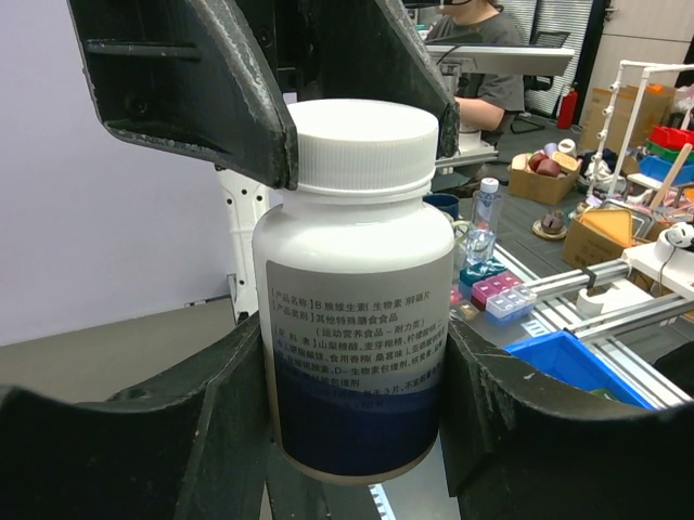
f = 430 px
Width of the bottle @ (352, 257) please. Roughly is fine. 0.04 meters
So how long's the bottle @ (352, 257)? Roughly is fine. 0.10 meters
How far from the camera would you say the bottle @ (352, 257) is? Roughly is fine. 0.09 meters
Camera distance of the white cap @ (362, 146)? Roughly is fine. 0.08 meters
